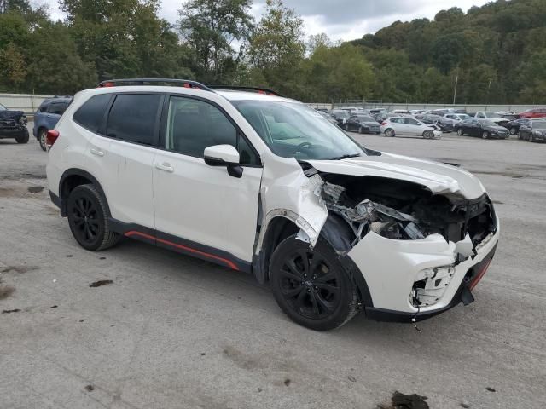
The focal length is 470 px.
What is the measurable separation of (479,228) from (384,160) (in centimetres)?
98

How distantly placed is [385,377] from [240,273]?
2132 millimetres

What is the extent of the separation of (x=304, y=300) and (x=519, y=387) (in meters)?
1.54

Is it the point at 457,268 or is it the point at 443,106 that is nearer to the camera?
the point at 457,268

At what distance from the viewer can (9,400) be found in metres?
2.76

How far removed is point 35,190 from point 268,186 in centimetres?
680

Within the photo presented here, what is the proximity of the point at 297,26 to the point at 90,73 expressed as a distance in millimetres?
38309

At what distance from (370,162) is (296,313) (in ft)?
4.46

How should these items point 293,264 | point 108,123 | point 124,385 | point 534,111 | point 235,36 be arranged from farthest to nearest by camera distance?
1. point 235,36
2. point 534,111
3. point 108,123
4. point 293,264
5. point 124,385

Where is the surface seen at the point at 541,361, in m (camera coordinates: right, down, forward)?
(1.89, 1.11, 3.30)

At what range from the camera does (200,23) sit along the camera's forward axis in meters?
63.0

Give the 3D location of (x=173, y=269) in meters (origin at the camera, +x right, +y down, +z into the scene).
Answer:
(-1.04, 0.68, 4.92)

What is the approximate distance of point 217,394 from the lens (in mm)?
2869

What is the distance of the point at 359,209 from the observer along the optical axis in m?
3.42

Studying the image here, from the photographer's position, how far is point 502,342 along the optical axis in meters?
3.55

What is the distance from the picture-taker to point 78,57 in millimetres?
44625

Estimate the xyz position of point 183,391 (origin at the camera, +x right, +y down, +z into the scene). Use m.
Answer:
(-0.55, 1.15, 2.89)

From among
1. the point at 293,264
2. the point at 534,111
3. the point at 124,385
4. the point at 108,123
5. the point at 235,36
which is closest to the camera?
the point at 124,385

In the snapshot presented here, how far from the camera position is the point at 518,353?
134 inches

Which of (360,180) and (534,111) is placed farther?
(534,111)

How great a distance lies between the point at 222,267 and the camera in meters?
5.00

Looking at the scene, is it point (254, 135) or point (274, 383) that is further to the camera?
point (254, 135)

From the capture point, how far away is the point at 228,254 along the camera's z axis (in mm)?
3994
